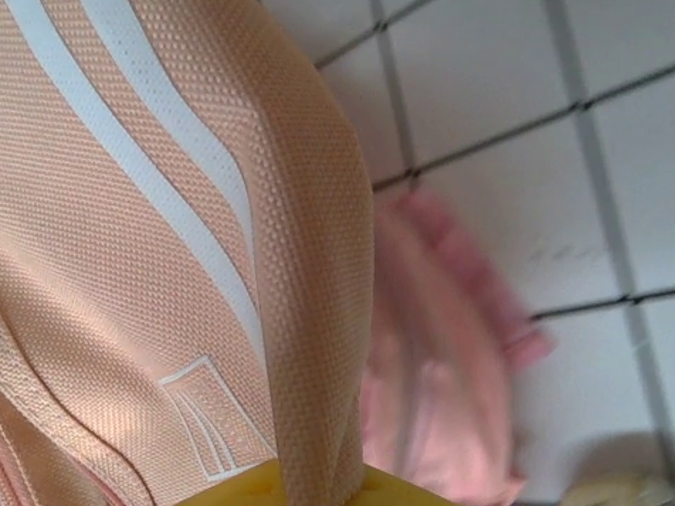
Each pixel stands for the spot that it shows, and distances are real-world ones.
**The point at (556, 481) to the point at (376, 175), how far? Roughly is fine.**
Somewhere around 21 cm.

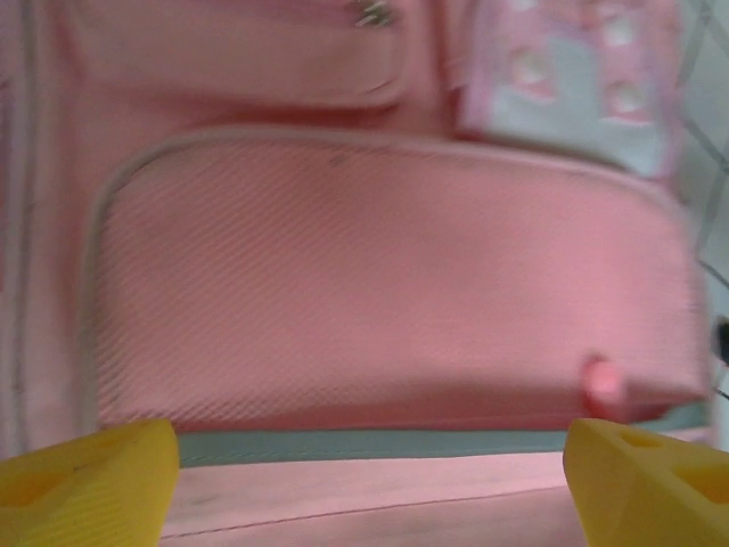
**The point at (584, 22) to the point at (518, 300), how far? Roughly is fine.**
Somewhere around 13 cm.

